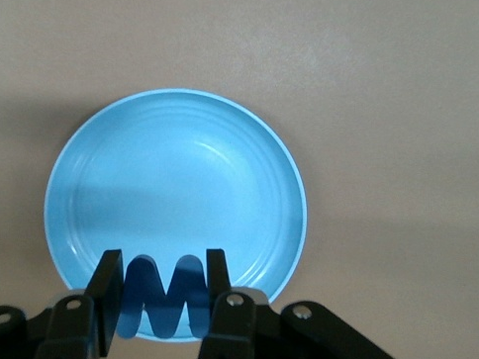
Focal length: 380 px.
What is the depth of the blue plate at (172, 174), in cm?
28.2
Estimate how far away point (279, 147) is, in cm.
28.1
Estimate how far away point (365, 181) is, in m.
0.307
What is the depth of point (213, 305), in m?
0.120
